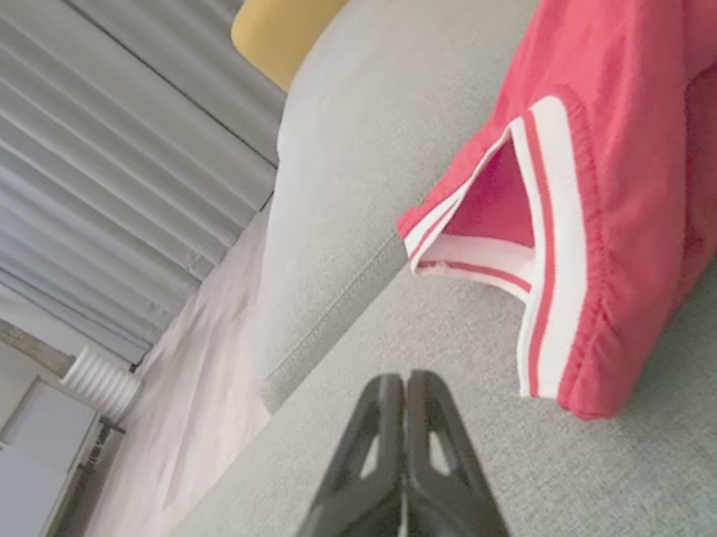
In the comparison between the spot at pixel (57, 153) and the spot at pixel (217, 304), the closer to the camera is the spot at pixel (217, 304).
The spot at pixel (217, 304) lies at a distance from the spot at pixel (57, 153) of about 141.4 centimeters.
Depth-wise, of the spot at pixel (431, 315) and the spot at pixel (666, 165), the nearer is the spot at pixel (666, 165).
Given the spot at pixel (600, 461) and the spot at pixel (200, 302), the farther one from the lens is the spot at pixel (200, 302).
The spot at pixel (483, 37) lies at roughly 73.7 centimeters from the camera.
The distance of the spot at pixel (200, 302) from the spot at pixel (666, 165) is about 376.5 centimeters.
